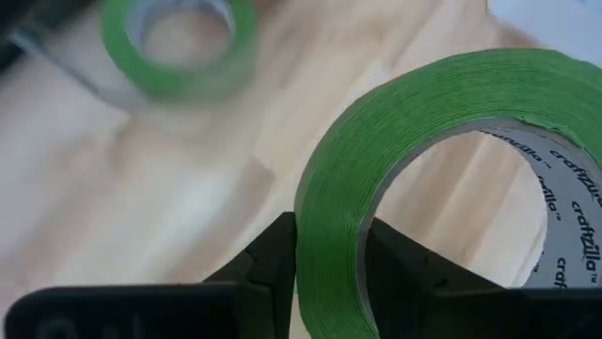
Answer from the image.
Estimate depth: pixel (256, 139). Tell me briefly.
Depth: 25.9 centimetres.
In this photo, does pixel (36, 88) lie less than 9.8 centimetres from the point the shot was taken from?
No
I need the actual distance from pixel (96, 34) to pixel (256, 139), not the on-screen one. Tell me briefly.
About 16.3 centimetres, straight-line.
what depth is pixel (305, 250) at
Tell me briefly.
The depth is 9.0 centimetres.
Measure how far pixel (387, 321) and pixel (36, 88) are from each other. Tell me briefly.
Somewhere around 30.4 centimetres.
